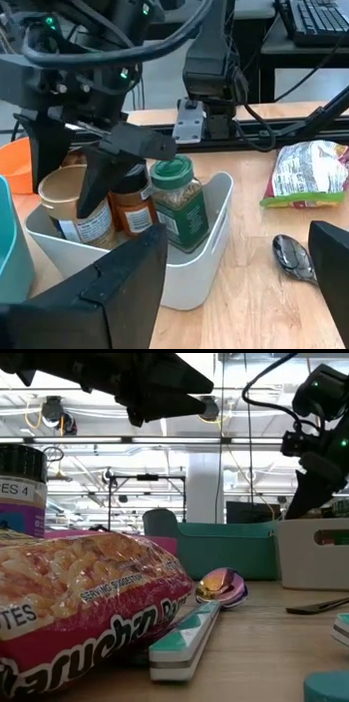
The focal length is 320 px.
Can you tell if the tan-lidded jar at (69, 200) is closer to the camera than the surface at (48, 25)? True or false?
False.
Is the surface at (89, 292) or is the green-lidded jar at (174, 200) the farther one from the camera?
The green-lidded jar at (174, 200).
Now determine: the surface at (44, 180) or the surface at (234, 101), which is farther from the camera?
The surface at (234, 101).
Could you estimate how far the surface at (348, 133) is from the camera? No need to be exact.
51 cm.
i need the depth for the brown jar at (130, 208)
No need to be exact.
36 cm.
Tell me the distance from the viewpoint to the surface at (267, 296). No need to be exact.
32 cm.
